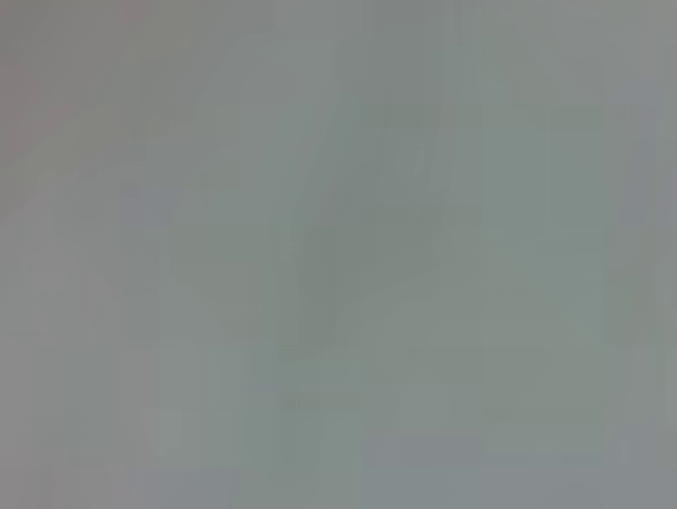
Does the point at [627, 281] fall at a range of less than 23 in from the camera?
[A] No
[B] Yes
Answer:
[B]
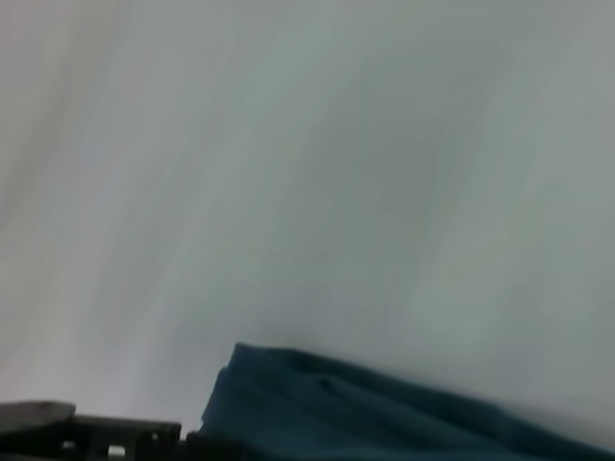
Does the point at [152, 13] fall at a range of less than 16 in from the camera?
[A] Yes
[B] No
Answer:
[B]
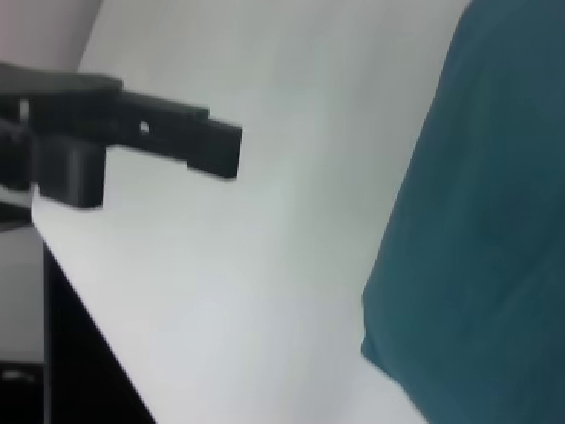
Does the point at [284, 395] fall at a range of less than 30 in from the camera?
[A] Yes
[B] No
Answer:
[A]
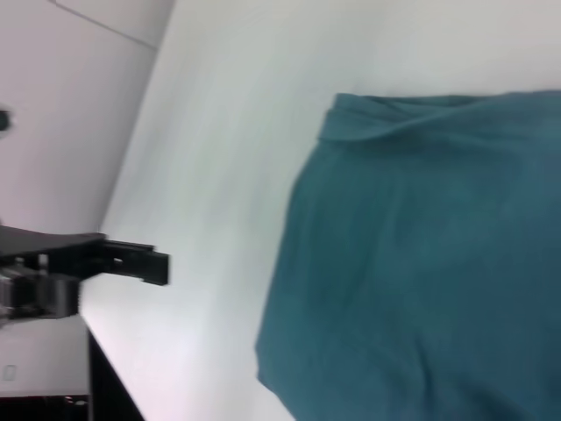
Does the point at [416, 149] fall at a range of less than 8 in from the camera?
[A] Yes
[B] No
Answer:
[B]
